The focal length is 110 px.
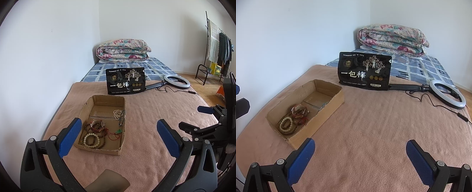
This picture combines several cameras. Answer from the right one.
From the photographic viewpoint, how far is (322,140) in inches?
11.21

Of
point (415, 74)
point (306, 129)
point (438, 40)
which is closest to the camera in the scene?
point (306, 129)

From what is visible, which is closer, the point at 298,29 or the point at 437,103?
the point at 437,103

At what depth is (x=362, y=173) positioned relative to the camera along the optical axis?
0.206 m

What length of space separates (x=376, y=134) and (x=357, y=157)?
88mm

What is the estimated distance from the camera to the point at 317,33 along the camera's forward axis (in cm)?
65.3

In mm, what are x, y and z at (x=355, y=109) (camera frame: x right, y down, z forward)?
(6, 49, 380)

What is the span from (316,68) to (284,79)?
8.91 inches

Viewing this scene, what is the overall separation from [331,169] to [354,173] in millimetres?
56

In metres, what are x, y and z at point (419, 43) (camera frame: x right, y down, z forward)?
(0.625, -0.534, 0.839)

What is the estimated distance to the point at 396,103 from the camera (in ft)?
1.313

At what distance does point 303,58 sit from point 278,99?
30.9 centimetres

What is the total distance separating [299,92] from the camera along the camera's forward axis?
0.407 m

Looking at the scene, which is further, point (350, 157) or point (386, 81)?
point (386, 81)

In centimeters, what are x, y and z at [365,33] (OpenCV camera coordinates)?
(11.1, -67.0, 102.1)

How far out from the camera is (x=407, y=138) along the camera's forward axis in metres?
0.273

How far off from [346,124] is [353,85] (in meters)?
0.223

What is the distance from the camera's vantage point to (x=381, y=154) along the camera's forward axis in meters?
0.243

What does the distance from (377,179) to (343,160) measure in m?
0.096

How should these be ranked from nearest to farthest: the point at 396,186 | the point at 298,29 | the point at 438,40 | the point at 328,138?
the point at 396,186, the point at 328,138, the point at 298,29, the point at 438,40

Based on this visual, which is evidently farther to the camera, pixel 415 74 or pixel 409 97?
pixel 415 74

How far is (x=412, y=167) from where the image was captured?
20.2 centimetres

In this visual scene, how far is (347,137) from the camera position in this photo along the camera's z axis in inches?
11.44
